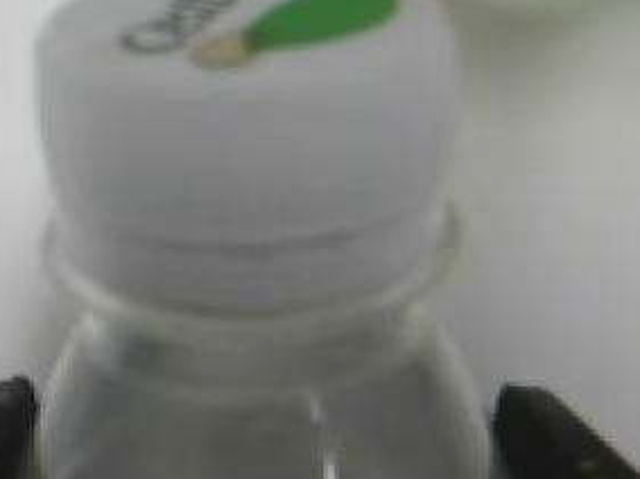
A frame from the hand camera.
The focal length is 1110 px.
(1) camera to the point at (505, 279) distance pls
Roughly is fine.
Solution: 7 in.
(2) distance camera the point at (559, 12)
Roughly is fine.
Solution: 7 in.
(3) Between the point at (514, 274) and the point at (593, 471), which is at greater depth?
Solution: The point at (514, 274).
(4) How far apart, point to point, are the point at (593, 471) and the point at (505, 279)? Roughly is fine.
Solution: 3 in.
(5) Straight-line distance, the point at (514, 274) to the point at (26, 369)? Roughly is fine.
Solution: 3 in.
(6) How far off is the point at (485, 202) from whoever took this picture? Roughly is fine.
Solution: 7 in.
